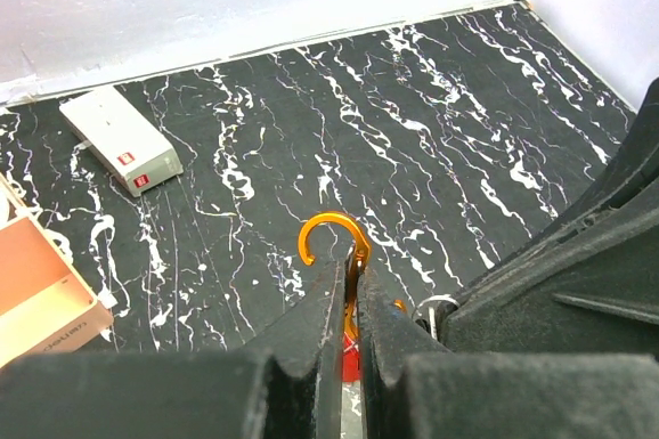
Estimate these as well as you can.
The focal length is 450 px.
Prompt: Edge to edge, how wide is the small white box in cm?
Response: ~5.7 centimeters

